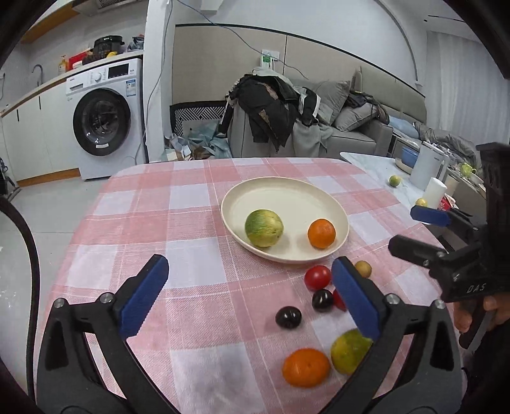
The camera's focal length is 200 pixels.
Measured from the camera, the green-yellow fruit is 4 inches away.
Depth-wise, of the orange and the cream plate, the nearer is the orange.
